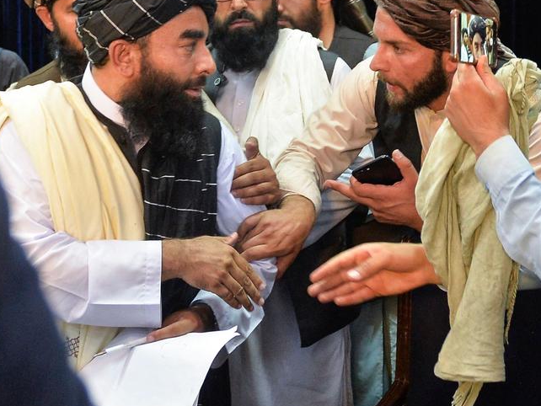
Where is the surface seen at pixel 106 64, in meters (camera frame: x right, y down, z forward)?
(-0.42, -0.36, 2.56)

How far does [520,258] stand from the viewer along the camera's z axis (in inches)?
76.3

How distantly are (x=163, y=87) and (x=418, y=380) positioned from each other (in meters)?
1.00

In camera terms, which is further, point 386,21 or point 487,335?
point 386,21

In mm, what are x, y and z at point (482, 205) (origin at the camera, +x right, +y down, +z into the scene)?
(467, 5, 2185)

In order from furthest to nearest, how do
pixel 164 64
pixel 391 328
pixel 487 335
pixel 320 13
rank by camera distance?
pixel 320 13 > pixel 391 328 > pixel 164 64 > pixel 487 335

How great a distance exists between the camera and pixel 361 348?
11.0ft

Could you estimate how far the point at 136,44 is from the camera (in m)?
2.55

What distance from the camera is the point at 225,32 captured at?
11.2ft

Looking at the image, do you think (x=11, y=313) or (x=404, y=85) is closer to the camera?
(x=11, y=313)

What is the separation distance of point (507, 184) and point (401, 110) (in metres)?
0.93

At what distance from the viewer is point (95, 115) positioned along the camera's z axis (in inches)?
98.1

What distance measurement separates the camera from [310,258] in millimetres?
3094

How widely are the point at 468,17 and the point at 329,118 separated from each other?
2.87 ft

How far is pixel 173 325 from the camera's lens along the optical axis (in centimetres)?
240

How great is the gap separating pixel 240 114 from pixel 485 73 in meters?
1.45

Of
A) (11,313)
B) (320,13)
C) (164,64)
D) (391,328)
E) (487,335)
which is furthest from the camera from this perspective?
(320,13)

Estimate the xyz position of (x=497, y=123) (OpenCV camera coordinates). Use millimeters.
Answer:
(459, -161, 2001)

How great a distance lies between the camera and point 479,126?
2.00m

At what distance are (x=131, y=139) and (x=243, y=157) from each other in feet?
1.35

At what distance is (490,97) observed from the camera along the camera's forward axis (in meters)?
2.02

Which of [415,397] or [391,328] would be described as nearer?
[415,397]

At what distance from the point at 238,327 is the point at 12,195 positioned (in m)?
0.68
